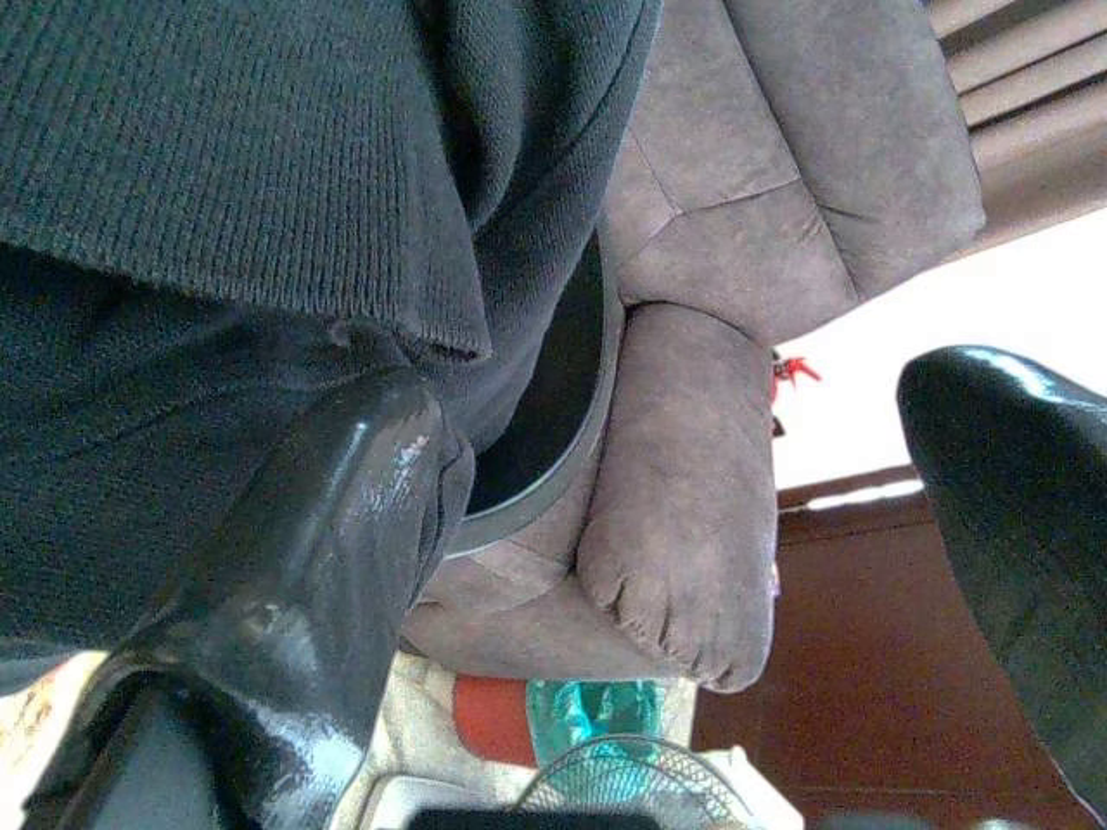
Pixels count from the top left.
nearer of the dark knit cloth and the sofa armrest at pixel column 678, row 543: The dark knit cloth.
the sofa armrest at pixel column 678, row 543 ↔ the dark knit cloth at pixel column 270, row 199 distance: 0.776m.
the sofa armrest at pixel column 678, row 543 actual length: 0.492m.
